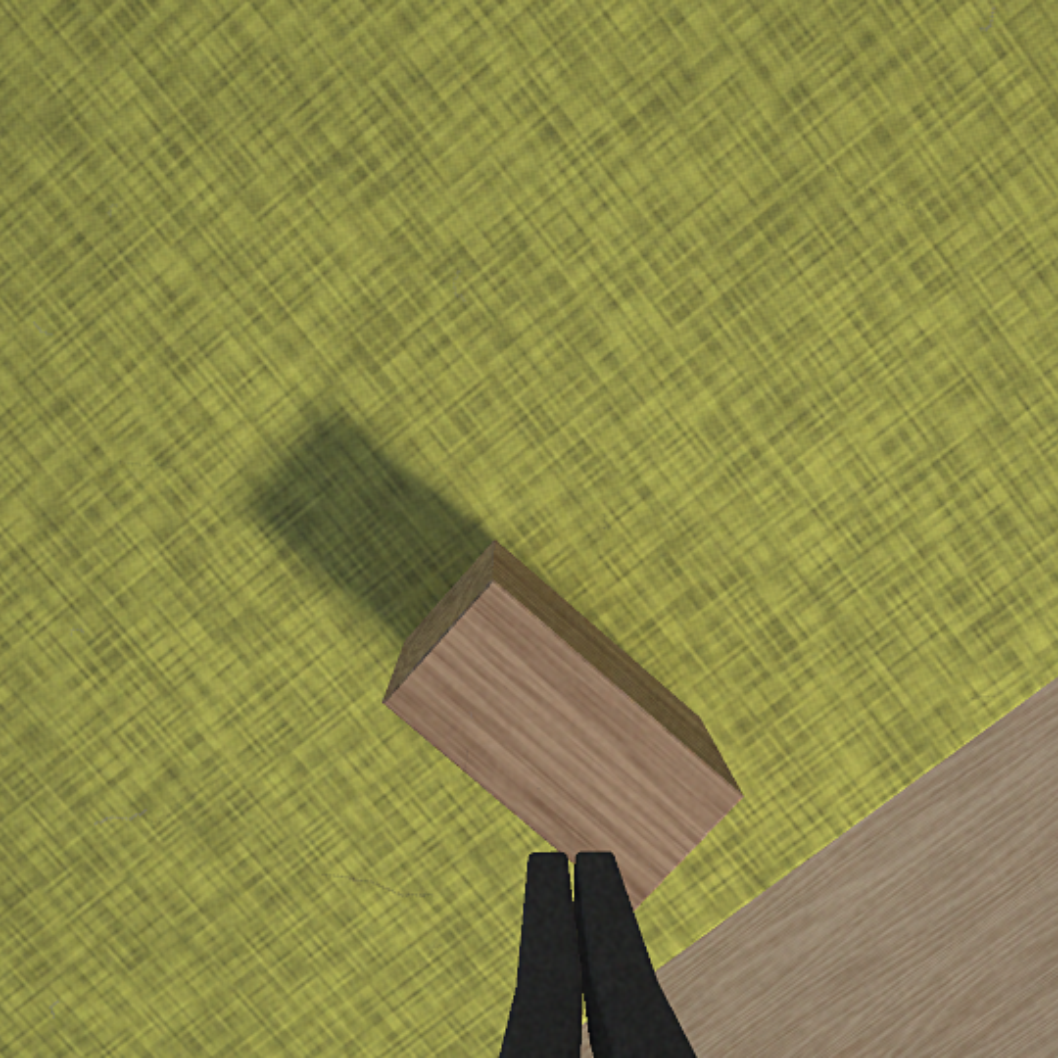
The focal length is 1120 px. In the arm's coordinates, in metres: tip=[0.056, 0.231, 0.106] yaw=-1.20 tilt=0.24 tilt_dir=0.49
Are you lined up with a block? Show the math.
Block: pixel (561, 723)
Spot straight below the gripper: (540, 643)
Gap right in the image ≈ 0.004 m
Gap up in the image ≈ -0.018 m
Image right, in the arm's axes = (cos(yaw), sin(yaw)) = (cos(-1.20), sin(-1.20)) = (0.362, -0.932)
Image up, in the arm's axes = (-sin(yaw), cos(yaw)) = (0.932, 0.362)
Move = gap right * image right + gap up * image up = 0.004 * (0.362, -0.932) + (-0.018) * (0.932, 0.362) = (-0.015, -0.010) m
Target = tip + move = (0.056, 0.231) + (-0.015, -0.010) = (0.041, 0.221) m
Length of the move = sqrt((-0.015)^2 + (-0.010)^2) = 0.018 m
Lined up (within 0.02 m)? 0.018 < 0.02, so yes
